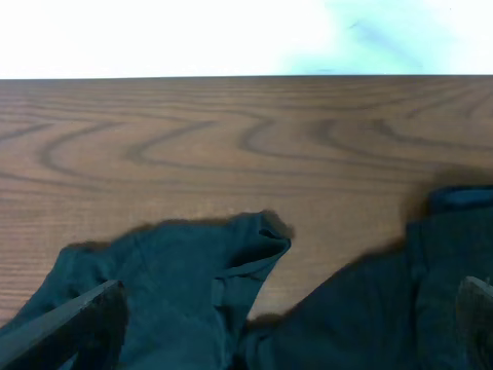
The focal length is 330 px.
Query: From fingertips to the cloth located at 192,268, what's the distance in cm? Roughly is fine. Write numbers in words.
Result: twenty-nine centimetres
